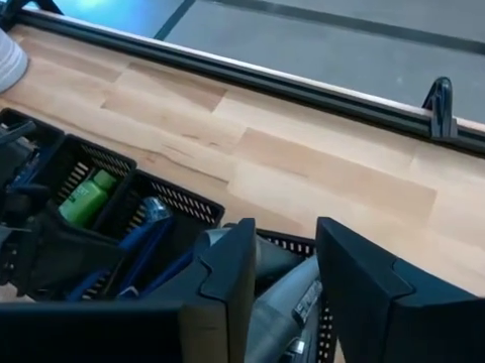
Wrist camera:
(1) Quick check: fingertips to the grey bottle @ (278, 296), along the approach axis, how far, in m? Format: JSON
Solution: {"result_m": 0.102}
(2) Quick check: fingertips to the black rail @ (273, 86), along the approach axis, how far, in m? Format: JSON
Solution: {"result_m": 0.334}
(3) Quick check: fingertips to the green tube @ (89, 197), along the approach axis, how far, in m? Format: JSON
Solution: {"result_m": 0.240}
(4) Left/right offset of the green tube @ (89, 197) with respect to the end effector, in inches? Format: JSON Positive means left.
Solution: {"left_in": 8.0}
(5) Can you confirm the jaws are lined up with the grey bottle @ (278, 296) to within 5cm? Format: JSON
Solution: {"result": false}
